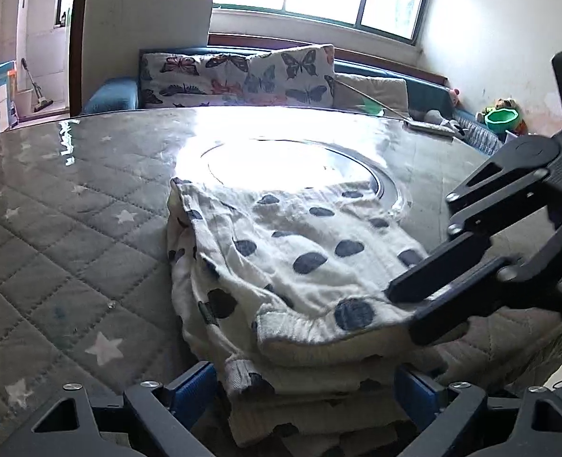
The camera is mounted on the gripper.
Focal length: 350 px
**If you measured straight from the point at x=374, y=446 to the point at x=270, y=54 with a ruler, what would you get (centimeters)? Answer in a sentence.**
The segment joining the point at x=374, y=446 and the point at x=270, y=54 has a length of 208.8 cm.

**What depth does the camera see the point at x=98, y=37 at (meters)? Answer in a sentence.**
The camera is separated from the point at x=98, y=37 by 1.670 m.

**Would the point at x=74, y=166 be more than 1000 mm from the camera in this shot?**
No.

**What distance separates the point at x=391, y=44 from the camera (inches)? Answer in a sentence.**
From where the picture was taken, the point at x=391, y=44 is about 113.0 in away.

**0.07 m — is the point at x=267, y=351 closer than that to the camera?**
No.

